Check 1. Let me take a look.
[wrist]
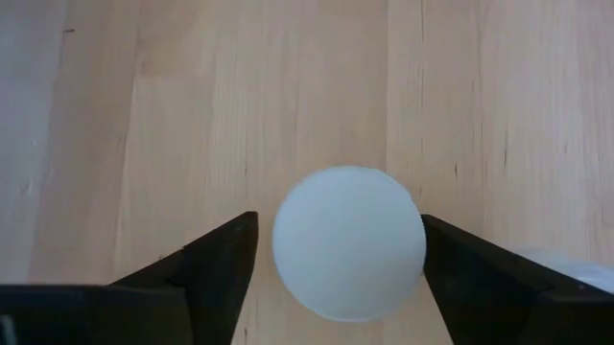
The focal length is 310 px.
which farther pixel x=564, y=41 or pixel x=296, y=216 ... Pixel x=564, y=41
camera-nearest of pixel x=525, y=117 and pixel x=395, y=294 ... Pixel x=395, y=294
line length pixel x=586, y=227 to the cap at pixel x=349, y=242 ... 0.127 m
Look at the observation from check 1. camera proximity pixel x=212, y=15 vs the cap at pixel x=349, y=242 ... The cap at pixel x=349, y=242
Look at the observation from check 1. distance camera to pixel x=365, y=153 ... 0.162 m
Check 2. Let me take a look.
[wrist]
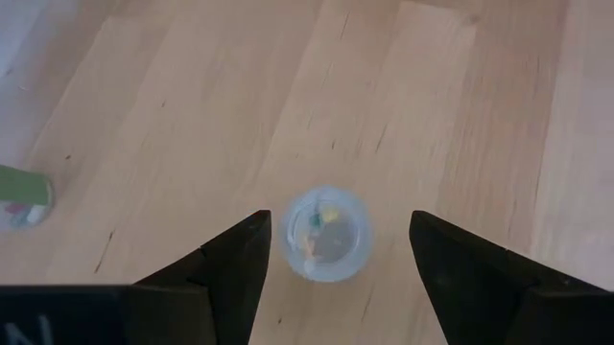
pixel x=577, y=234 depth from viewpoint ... 0.158 m
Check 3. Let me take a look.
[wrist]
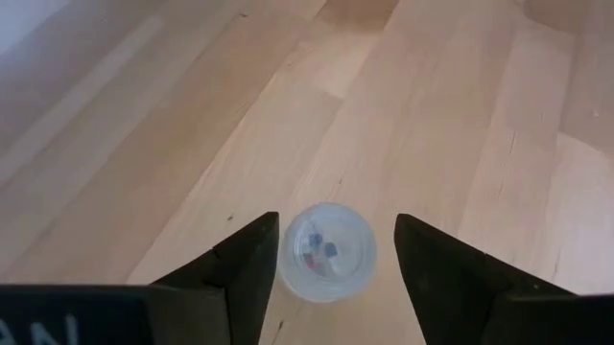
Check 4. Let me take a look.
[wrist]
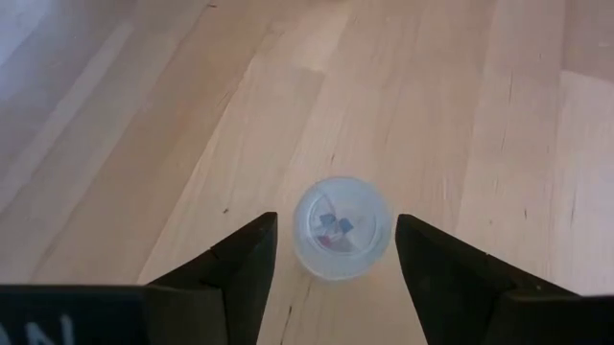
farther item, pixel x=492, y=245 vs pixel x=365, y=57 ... Pixel x=365, y=57
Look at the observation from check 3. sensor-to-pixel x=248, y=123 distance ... 0.189 m
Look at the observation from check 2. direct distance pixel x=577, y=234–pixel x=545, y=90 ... 0.083 m
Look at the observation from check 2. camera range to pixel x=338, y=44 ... 0.194 m
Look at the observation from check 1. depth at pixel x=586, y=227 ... 0.149 m
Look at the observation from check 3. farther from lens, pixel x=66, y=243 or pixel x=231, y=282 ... Pixel x=66, y=243
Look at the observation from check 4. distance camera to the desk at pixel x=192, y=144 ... 0.178 m
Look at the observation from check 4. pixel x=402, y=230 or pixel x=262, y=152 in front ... Pixel x=402, y=230
